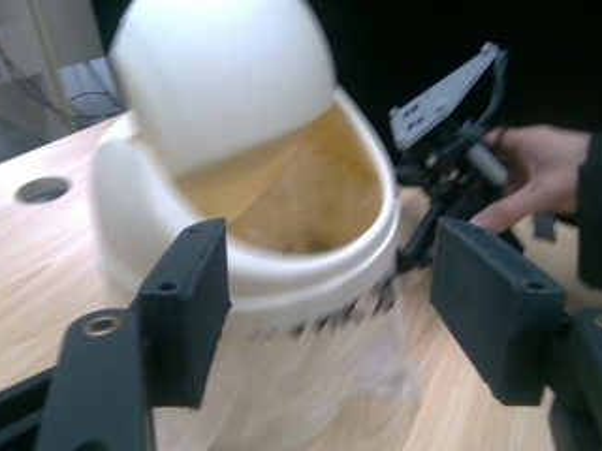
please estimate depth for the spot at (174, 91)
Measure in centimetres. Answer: 12.4
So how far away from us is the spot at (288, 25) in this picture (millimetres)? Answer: 146
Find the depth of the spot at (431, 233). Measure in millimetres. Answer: 301
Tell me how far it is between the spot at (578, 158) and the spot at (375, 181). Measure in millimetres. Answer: 154
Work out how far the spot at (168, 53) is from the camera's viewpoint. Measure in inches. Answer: 4.8
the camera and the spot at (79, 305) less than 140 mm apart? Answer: no
